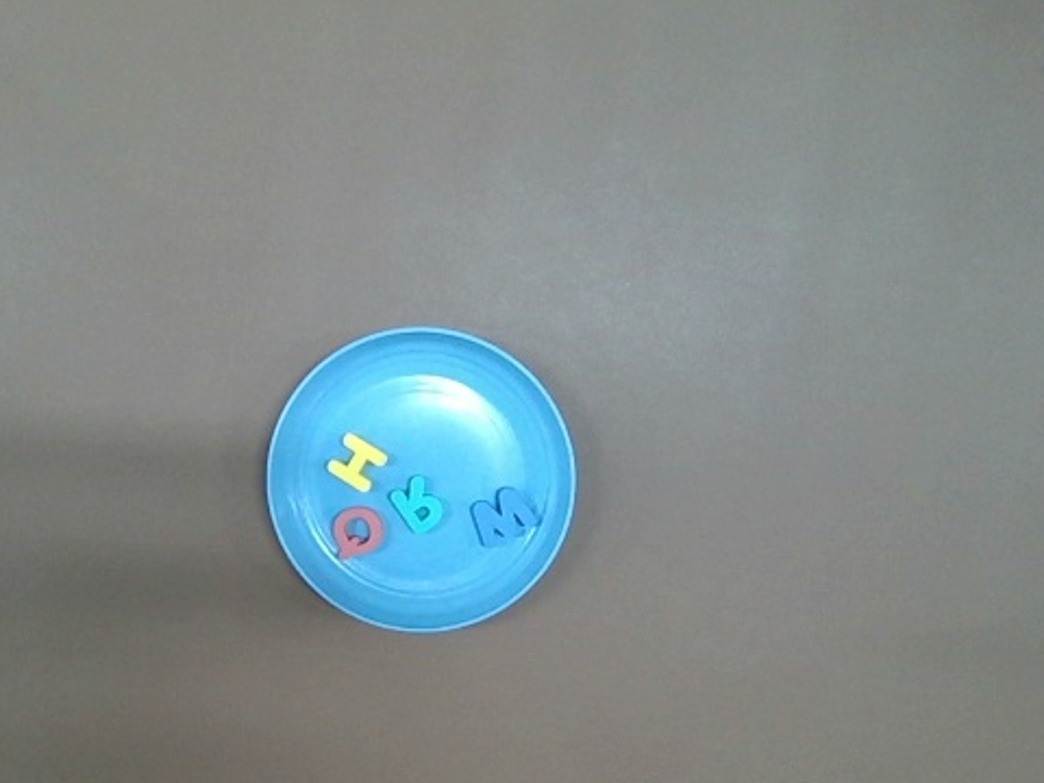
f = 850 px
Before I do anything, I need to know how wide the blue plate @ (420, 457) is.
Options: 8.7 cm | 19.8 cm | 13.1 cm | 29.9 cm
19.8 cm
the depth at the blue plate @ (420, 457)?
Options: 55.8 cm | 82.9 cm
55.8 cm
